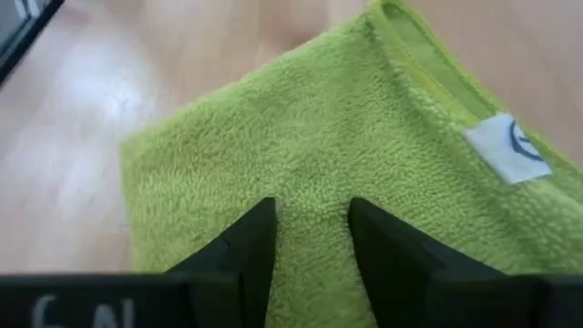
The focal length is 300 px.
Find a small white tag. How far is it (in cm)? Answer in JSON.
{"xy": [496, 138], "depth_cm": 10.8}
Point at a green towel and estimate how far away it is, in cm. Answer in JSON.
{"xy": [334, 128], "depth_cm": 12.6}
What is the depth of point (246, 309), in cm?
6.5
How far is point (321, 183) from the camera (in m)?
0.117
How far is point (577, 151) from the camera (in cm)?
11.6
